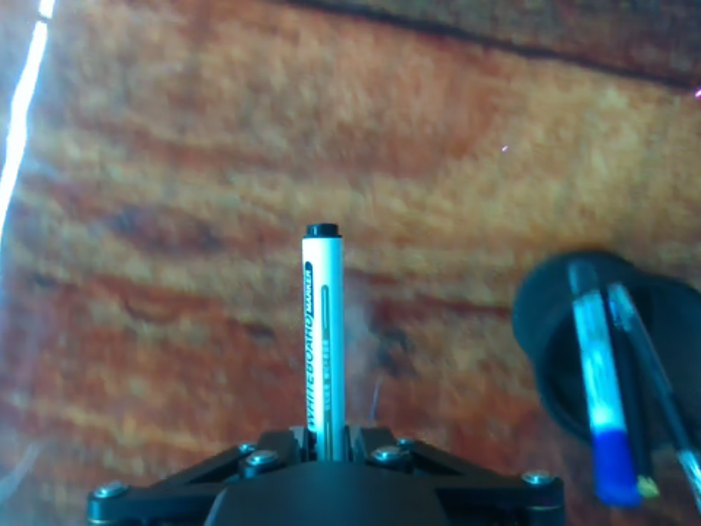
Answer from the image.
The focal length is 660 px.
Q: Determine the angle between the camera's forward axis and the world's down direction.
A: approx. 12 deg
